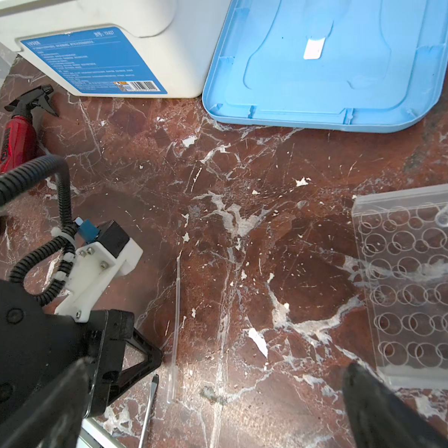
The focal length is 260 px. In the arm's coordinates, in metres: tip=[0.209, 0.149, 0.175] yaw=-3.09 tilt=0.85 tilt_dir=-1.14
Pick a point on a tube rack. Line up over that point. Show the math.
Tube rack: at (438, 294)
Spot straight below the gripper: (277, 337)
Gap right in the picture ≈ 0.131 m
Gap up in the picture ≈ 0.034 m
Picture right, in the arm's axes = (cos(yaw), sin(yaw)) = (cos(-3.09), sin(-3.09)) = (-0.999, -0.052)
Picture up, in the arm's axes = (-sin(yaw), cos(yaw)) = (0.052, -0.999)
Move = gap right × picture right + gap up × picture up = 0.131 × (-0.999, -0.052) + 0.034 × (0.052, -0.999) = (-0.129, -0.041) m
Target = tip + move = (0.209, 0.149) + (-0.129, -0.041) = (0.080, 0.108) m
Distance to move = √((-0.129)² + (-0.041)²) = 0.135 m
Already lined up (within 0.02 m)? 0.135 ≥ 0.02, so no
